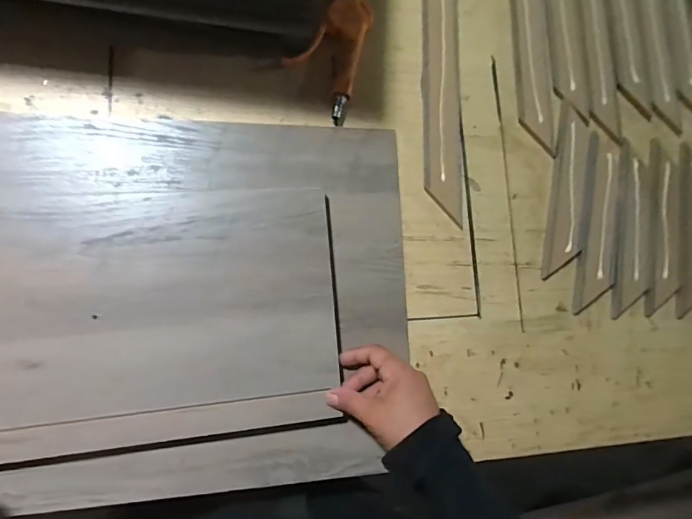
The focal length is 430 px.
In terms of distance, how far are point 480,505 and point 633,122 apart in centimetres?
48.8

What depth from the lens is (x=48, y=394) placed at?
14.77 inches

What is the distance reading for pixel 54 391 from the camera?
37.6 cm

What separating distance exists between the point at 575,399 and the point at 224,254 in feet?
1.40

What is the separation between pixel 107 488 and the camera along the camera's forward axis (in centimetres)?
40.0

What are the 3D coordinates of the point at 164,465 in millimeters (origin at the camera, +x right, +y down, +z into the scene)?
(-170, 193, 404)

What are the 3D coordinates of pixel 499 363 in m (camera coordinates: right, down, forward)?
(0.172, 0.117, 0.487)

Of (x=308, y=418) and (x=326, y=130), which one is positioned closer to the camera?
(x=308, y=418)

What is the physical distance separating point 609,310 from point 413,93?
0.34 meters

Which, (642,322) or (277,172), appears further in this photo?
(642,322)

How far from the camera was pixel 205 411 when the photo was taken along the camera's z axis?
40.2 cm

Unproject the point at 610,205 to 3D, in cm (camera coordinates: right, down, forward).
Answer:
(31.7, -6.5, 51.8)

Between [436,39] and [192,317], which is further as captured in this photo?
[436,39]

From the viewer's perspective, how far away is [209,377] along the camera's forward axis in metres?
0.41

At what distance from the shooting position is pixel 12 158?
1.346 ft

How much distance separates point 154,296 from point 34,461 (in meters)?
0.17

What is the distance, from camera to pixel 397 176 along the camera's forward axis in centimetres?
48.9

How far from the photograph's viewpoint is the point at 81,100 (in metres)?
0.44

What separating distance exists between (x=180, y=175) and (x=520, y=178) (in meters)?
0.39

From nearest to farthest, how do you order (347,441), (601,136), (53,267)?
1. (53,267)
2. (347,441)
3. (601,136)

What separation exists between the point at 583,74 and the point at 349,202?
34.2 cm

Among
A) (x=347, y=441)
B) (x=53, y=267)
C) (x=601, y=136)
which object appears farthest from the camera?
(x=601, y=136)

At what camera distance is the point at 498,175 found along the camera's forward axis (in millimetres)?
512
